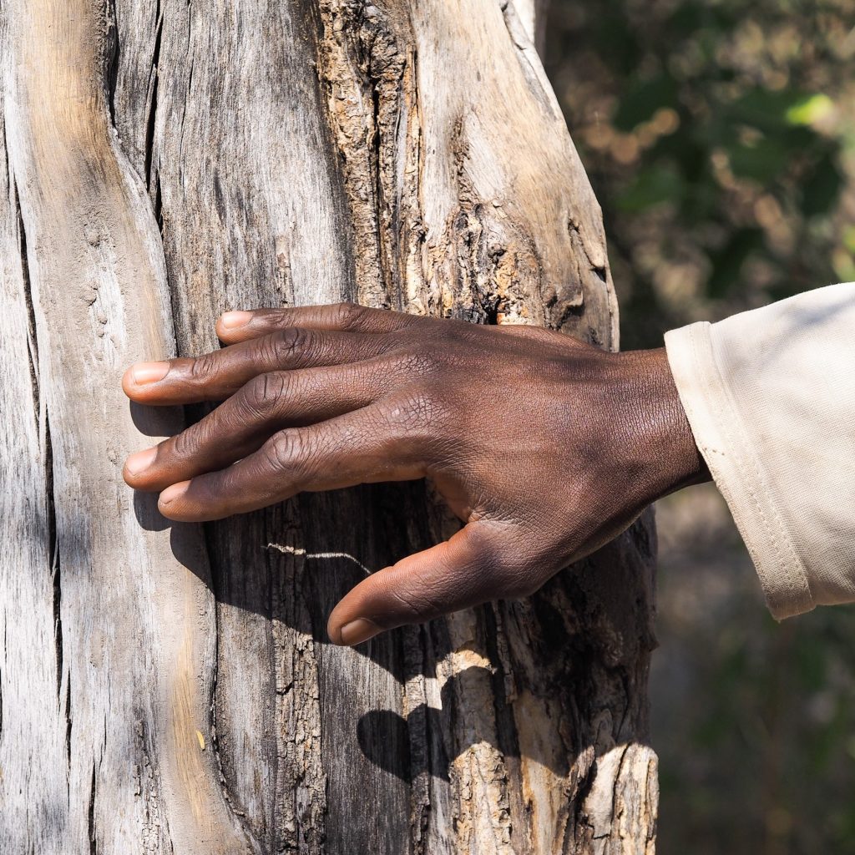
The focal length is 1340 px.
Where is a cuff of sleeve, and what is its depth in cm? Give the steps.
Pixel: (737, 468)
Opposite edges: (680, 330), (796, 612)
Apparent span = √((796 - 680)² + (612 - 330)²) = 305 px
True span ≈ 11.2 cm
Distance from the camera = focal length × true span / apparent span = 1340 × 11.2 / 305 = 49.2 cm
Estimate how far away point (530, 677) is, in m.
0.54
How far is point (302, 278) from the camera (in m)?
0.52
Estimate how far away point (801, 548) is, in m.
0.50
